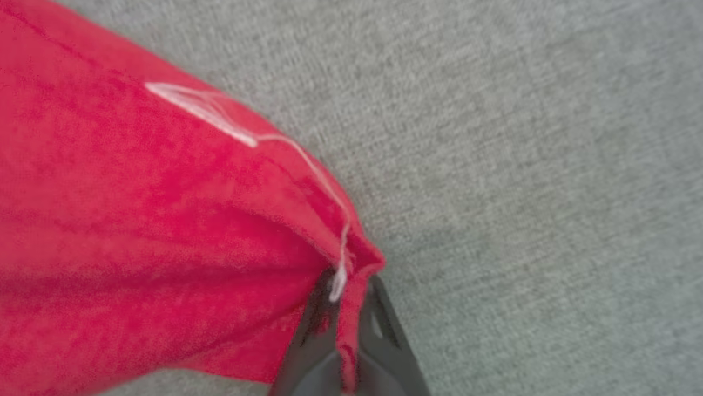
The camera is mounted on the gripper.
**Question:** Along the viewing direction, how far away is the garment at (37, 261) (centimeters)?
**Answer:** The garment at (37, 261) sits about 8.4 cm away.

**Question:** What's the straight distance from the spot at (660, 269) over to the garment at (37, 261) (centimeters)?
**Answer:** 13.3 cm

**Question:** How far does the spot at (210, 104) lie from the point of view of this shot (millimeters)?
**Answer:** About 91 mm from the camera.

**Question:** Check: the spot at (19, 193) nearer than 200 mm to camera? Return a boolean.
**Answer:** true

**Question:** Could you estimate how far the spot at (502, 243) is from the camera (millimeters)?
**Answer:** 93 mm.

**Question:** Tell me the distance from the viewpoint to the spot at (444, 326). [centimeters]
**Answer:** The camera is 9.3 cm from the spot at (444, 326).

